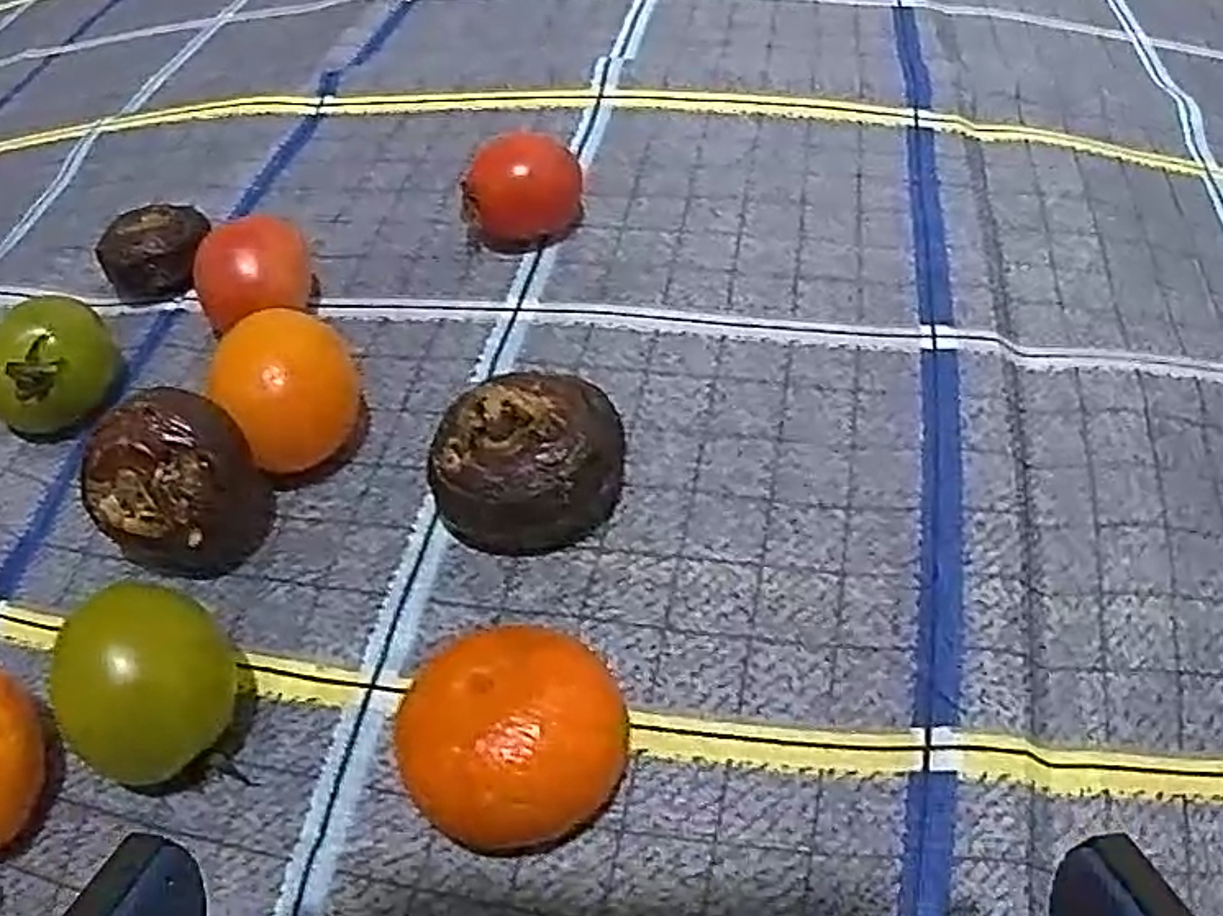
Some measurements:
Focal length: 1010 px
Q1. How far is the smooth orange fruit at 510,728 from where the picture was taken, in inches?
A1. 5.9 inches.

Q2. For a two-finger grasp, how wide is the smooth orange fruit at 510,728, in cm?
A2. 3.7 centimetres.

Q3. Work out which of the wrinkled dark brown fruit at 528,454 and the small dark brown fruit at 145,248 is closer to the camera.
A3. The wrinkled dark brown fruit.

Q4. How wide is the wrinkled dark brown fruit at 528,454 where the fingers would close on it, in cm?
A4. 3.9 centimetres.

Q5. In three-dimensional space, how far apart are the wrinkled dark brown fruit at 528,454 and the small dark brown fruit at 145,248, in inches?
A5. 5.9 inches.

